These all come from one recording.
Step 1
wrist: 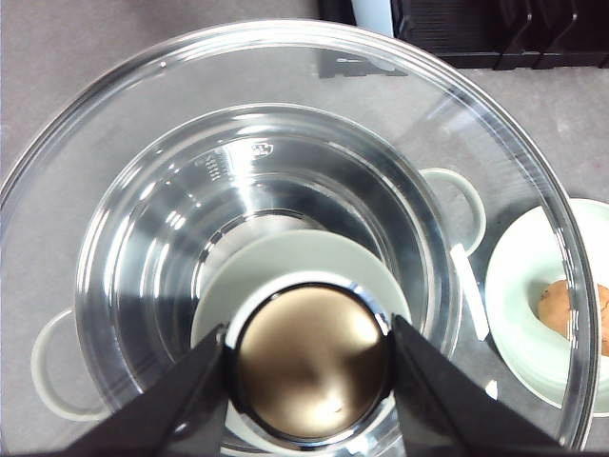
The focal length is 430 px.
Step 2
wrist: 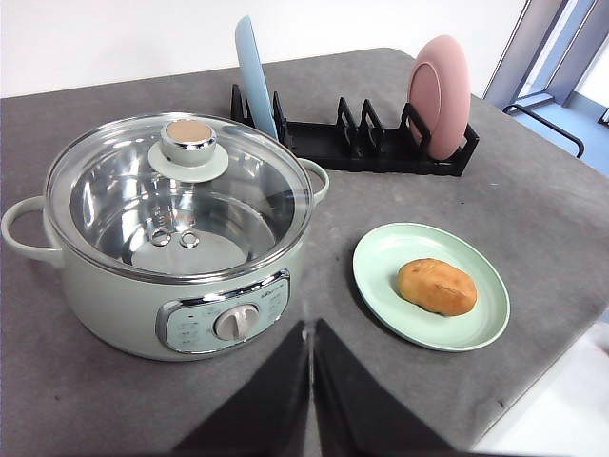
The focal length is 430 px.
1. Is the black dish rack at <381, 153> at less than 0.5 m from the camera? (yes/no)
No.
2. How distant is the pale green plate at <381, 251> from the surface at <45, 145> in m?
0.510 m.
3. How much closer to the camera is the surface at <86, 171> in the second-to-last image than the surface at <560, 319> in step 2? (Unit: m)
0.168 m.
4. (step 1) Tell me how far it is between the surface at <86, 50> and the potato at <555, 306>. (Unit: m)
0.514 m.
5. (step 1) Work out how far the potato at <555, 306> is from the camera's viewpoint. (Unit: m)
0.395 m.
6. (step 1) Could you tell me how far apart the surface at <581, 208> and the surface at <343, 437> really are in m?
0.450 m.
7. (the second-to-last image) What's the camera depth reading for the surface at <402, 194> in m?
0.296 m.
